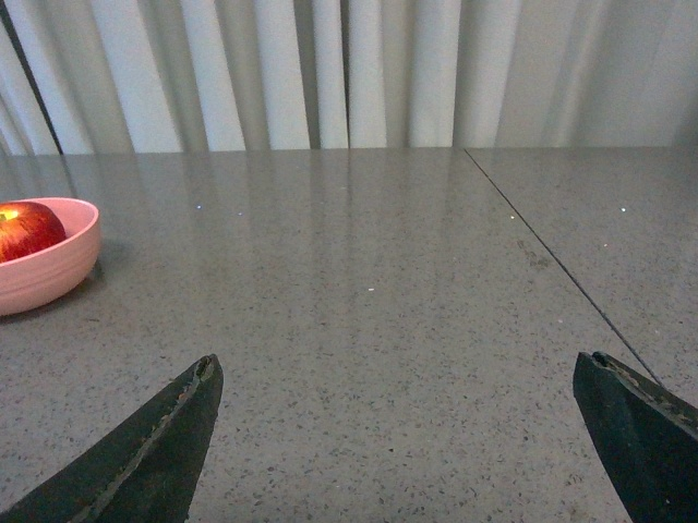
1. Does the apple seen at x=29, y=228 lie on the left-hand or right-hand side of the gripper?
left
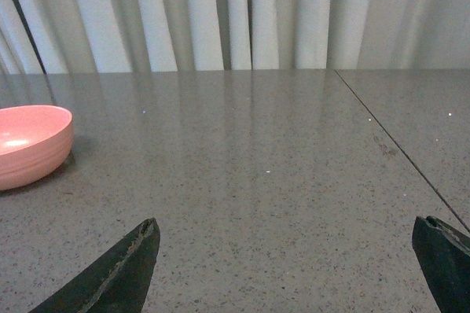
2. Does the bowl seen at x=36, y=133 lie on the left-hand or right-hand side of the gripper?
left
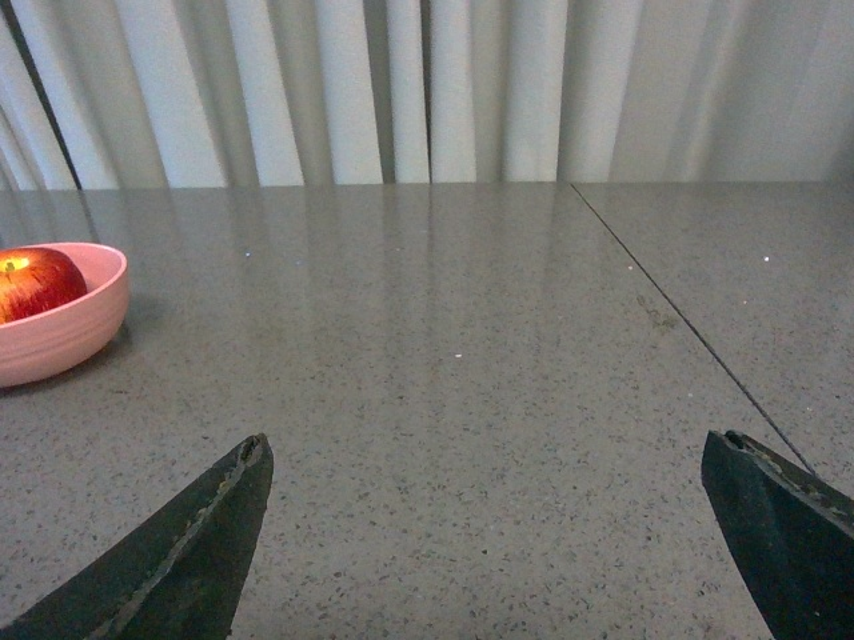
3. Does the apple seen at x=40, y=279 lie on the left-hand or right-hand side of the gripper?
left
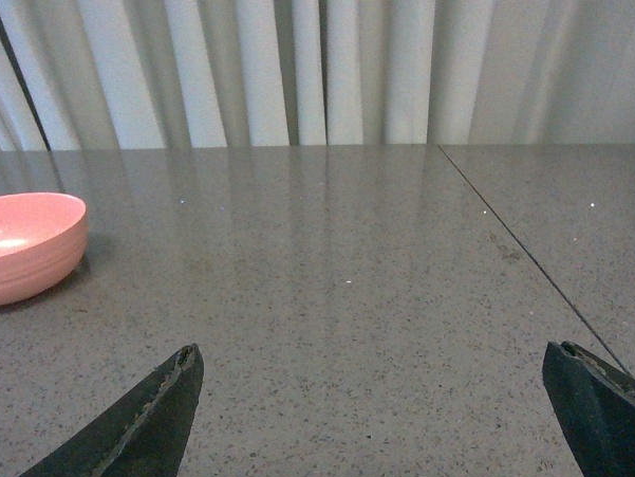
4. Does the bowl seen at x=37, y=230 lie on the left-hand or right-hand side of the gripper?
left
